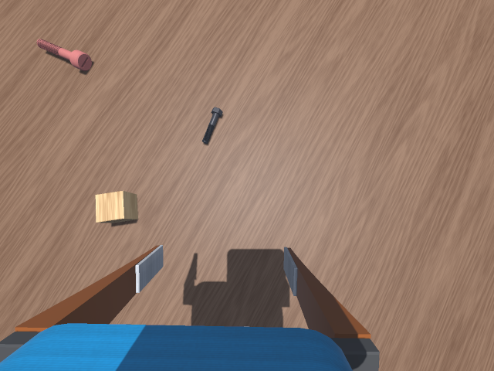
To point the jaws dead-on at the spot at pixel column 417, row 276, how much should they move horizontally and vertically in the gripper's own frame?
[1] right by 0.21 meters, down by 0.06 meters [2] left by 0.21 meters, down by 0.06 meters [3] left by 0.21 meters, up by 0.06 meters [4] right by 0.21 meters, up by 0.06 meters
1

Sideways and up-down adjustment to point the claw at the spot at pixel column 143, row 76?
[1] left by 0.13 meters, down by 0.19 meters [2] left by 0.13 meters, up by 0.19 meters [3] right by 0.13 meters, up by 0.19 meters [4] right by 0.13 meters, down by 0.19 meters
2

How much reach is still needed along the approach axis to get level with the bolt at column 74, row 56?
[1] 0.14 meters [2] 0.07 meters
1

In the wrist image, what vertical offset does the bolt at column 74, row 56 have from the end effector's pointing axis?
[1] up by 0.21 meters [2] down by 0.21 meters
1

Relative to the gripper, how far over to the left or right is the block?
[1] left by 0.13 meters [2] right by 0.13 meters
1

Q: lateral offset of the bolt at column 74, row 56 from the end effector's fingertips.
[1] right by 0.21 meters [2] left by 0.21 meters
2

